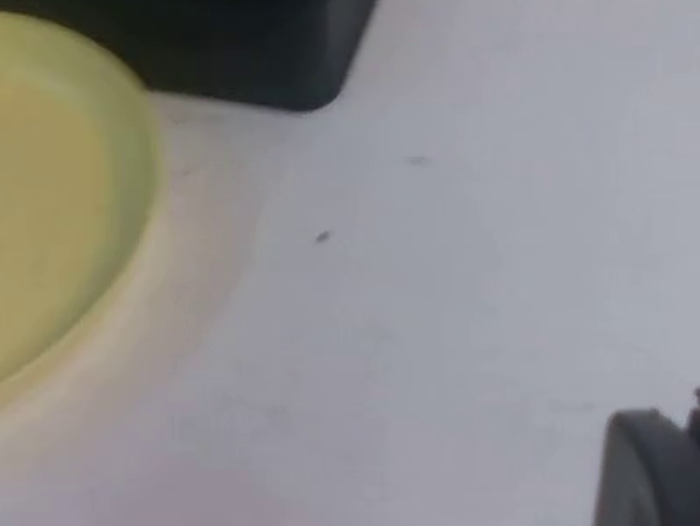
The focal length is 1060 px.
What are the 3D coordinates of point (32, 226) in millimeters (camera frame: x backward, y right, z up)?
(-362, -110, 13)

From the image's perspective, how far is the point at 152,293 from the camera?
34.7 cm

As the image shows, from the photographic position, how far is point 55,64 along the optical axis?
402 millimetres

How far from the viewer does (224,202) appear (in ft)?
1.225

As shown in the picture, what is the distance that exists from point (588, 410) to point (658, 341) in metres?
0.035

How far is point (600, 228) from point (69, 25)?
0.209 m

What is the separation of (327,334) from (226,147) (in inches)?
3.69

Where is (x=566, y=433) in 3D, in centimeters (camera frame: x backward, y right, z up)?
(-31.3, 6.2, -4.9)

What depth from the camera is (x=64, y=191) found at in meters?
0.373

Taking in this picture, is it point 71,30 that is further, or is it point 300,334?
point 71,30

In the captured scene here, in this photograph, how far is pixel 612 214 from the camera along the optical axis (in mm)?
367

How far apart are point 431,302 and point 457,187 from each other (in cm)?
5.2

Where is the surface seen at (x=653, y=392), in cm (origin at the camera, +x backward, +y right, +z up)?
(-32.1, 8.8, -3.8)

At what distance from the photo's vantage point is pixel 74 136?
0.391 meters

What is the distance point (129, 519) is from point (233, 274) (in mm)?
93

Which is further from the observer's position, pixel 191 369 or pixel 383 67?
pixel 383 67

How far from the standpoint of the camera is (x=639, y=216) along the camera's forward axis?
0.366 metres

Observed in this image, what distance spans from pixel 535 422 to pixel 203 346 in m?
0.103

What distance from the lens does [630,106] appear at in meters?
0.401

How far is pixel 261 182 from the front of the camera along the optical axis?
1.243 feet
